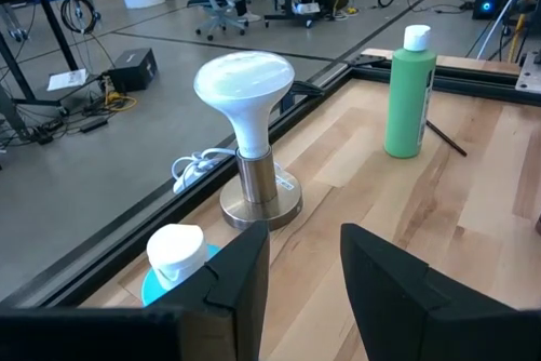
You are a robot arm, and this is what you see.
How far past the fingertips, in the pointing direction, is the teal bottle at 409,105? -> 33.3 cm
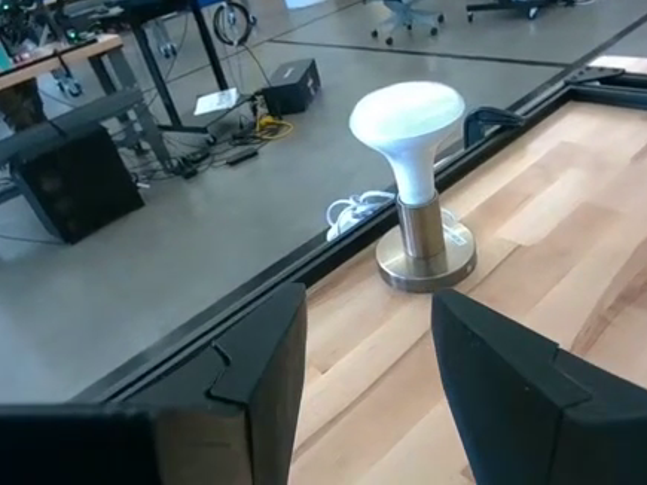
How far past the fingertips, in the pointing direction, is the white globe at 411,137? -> 26.9 cm
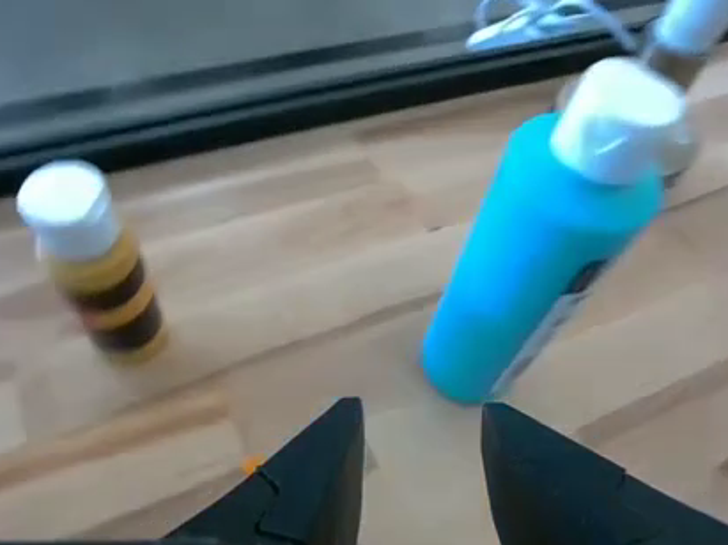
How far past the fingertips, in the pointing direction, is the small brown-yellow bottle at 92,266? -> 9.9 cm
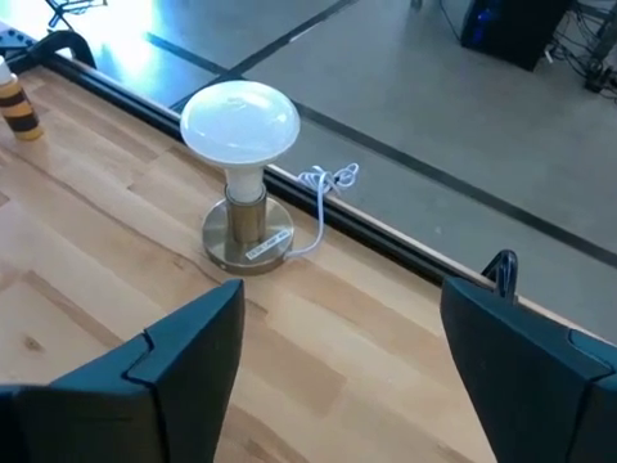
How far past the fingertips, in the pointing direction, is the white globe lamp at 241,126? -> 23.2 cm
